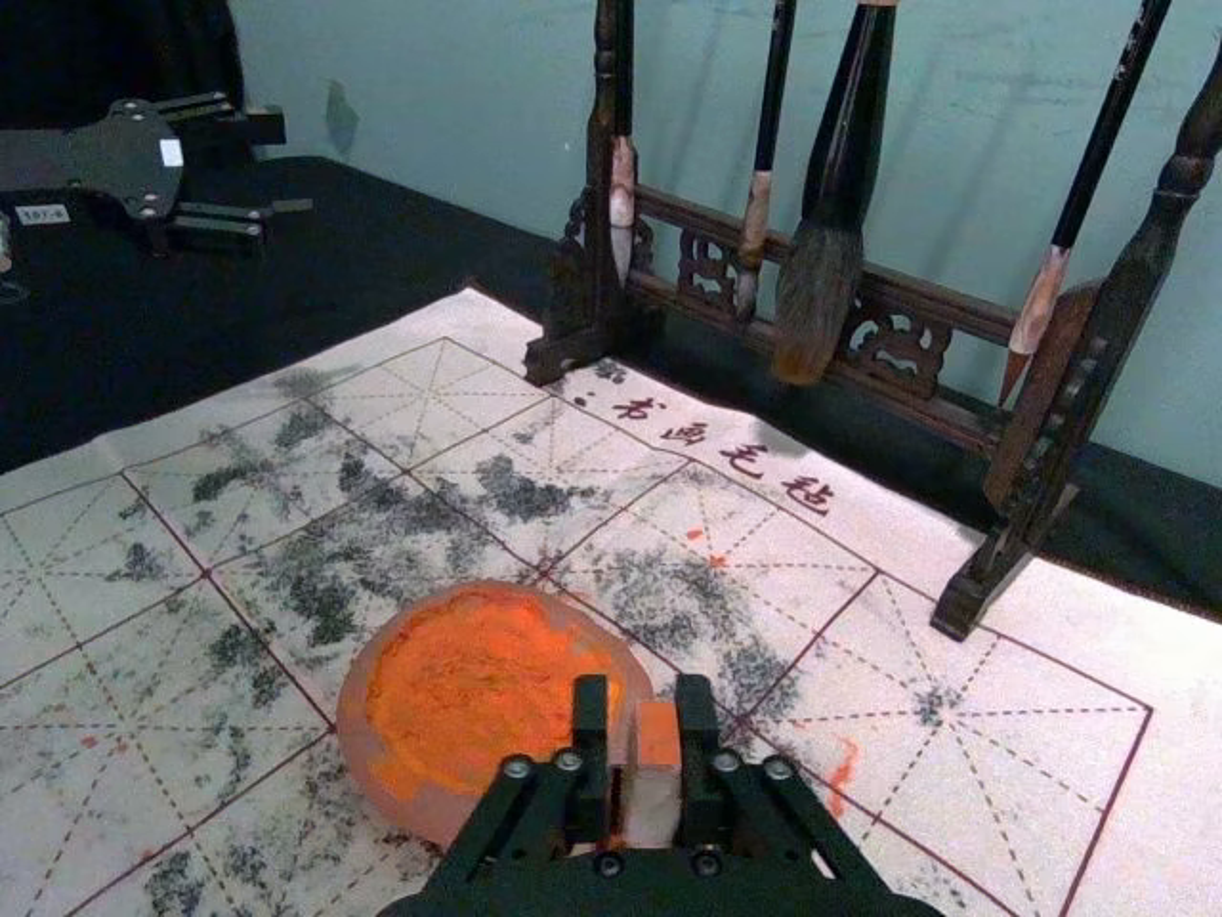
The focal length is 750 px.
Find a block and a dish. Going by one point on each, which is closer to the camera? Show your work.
Block: at (653, 799), depth ≈ 14.9 cm
Dish: at (480, 700), depth ≈ 22.8 cm
Depths: 14.9 < 22.8
Closer to the camera: block
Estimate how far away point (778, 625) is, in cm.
28.6
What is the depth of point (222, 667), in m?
0.275
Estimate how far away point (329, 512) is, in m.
0.341
